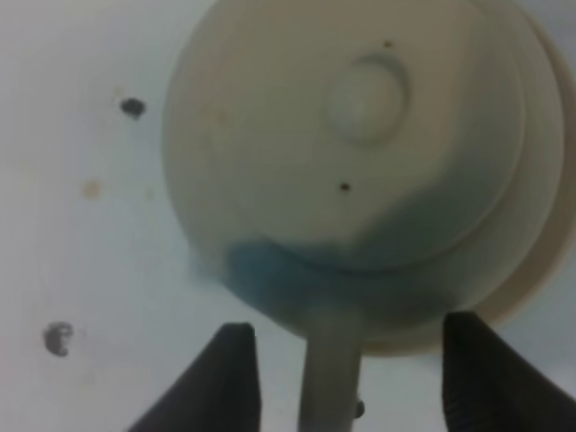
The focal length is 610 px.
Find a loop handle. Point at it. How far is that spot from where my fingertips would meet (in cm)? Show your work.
Where the fingertips would meet: pixel (334, 345), depth: about 12.0 cm
Loop handle: pixel (332, 366), depth: about 11.4 cm
Forward = object depth - fingertip depth = 11.4 - 12.0 = -0.6 cm
Right of the fingertips: about 0.0 cm
Down from the fingertips: about 0.2 cm
Total distance = sqrt(forward^2 + right^2 + down^2) = sqrt((-0.6)^2 + 0.0^2 + 0.2^2) = 0.6 cm
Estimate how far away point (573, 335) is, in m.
0.169
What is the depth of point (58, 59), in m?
0.186
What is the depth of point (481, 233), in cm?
11.4
